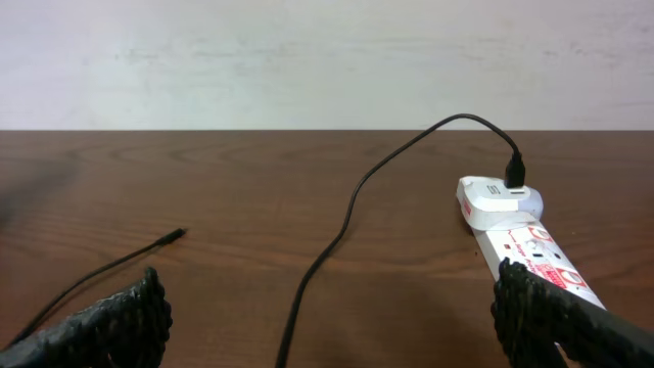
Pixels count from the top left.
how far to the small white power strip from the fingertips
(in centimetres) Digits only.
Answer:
27.4
